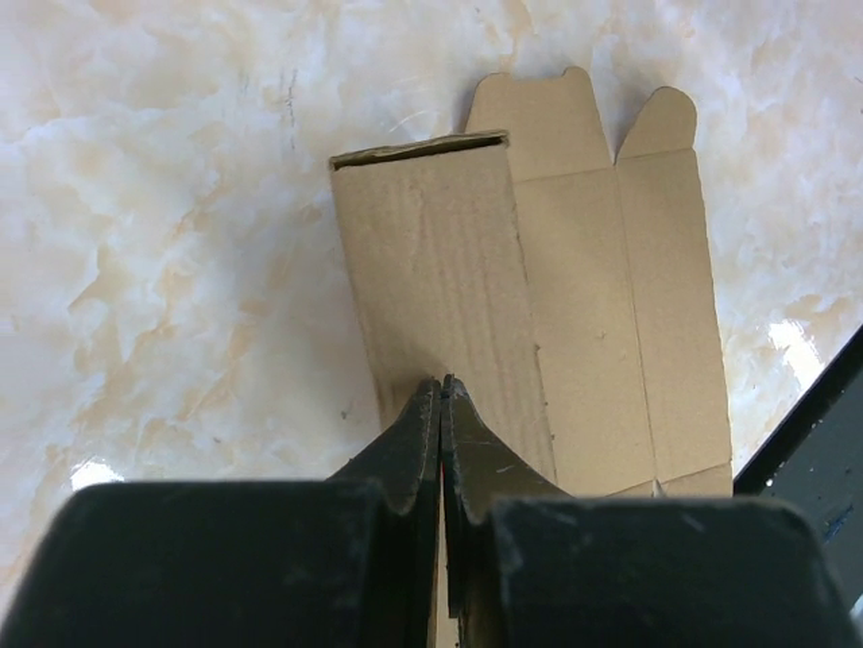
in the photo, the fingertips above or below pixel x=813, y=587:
above
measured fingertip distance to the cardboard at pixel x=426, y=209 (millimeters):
51
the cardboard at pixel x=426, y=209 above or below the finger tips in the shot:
above
